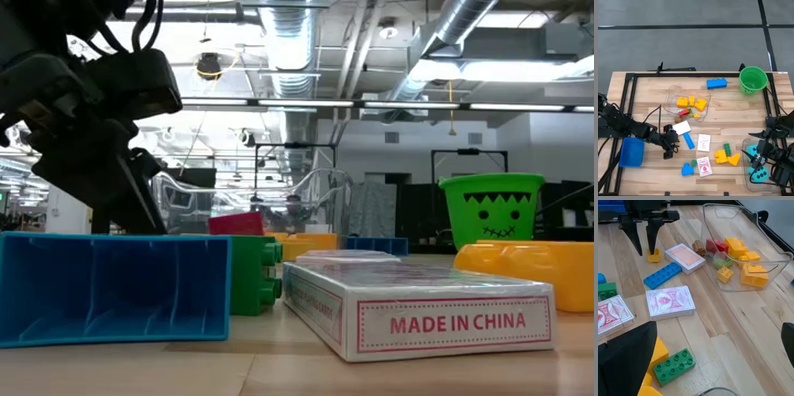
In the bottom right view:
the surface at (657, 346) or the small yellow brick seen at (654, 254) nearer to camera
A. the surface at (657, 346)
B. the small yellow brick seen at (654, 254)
A

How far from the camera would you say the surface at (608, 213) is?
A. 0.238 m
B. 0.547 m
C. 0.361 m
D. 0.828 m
C

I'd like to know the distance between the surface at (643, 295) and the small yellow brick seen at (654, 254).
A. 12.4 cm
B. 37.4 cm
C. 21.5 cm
A

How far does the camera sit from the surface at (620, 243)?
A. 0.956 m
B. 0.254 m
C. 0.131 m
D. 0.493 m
D

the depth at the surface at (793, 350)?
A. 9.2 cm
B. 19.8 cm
A

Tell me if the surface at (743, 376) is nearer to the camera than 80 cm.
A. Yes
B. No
A

